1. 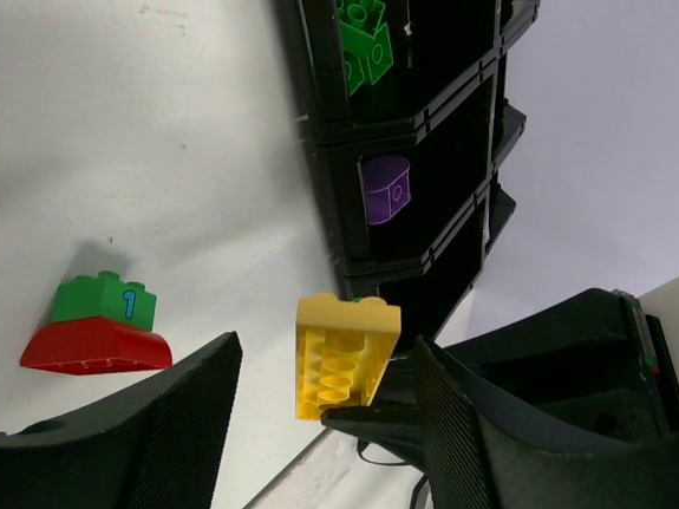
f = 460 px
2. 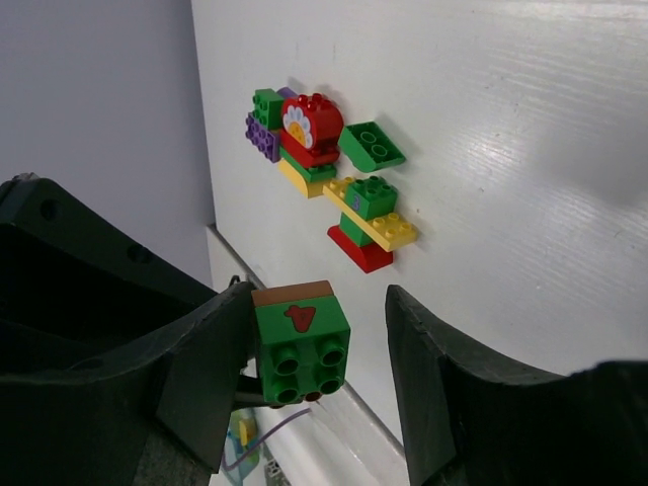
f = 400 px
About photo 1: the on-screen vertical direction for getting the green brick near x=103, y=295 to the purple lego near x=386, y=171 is up
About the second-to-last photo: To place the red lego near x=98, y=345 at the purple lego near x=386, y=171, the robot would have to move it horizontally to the right in the image.
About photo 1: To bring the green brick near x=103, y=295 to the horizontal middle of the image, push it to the right.
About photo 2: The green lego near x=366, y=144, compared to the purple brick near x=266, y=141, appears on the right side in the image.
